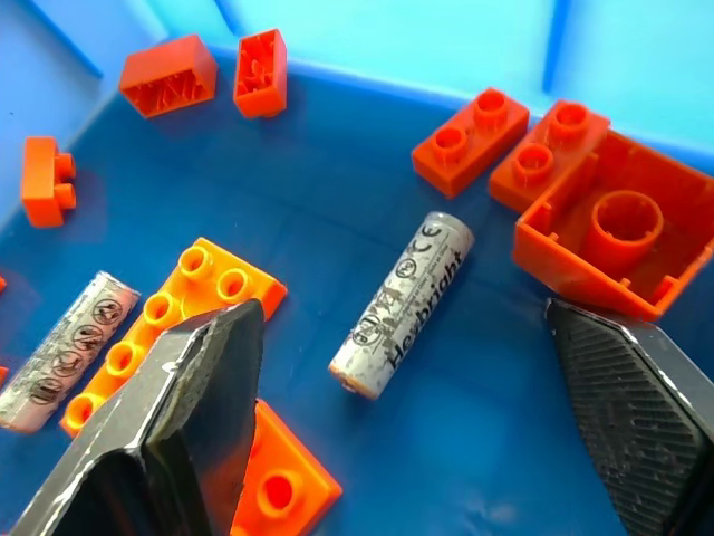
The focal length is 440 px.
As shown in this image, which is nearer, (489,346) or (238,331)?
(238,331)

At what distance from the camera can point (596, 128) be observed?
0.352ft

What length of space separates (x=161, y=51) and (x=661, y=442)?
0.184 meters

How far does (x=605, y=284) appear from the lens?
0.285 feet

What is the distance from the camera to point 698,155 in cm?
10.8

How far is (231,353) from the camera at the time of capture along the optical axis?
76mm

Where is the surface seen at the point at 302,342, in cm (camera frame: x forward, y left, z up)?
(11.7, 1.3, -2.0)

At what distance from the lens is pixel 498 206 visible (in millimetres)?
118

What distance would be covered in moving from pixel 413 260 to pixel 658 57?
6.9 cm

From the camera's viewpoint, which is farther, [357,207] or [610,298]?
[357,207]

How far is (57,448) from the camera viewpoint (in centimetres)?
12.4

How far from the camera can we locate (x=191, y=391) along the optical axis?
0.063 m

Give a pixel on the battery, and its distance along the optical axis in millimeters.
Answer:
(402, 303), 103 millimeters

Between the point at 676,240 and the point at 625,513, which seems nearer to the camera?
the point at 625,513

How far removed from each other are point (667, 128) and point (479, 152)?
46 millimetres

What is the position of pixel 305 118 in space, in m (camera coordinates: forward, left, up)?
(0.148, 0.016, 0.050)

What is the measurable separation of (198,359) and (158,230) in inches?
3.64

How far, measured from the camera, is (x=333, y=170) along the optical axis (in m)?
0.136
